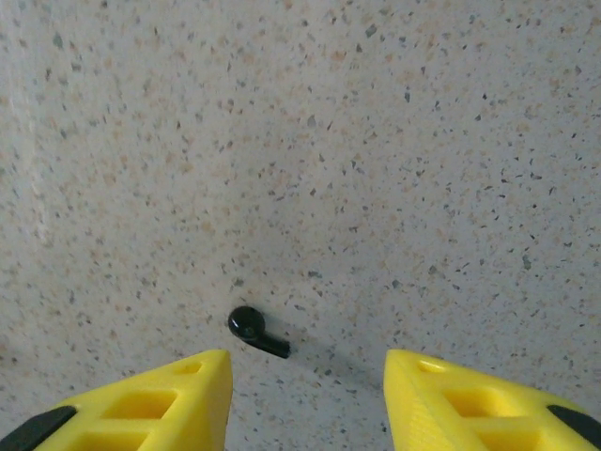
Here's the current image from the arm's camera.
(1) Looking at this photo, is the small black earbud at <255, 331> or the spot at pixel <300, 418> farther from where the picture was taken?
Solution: The spot at pixel <300, 418>
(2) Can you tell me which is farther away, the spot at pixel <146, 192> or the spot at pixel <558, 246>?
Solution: The spot at pixel <558, 246>
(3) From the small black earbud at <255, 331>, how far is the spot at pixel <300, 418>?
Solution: 5.5 cm
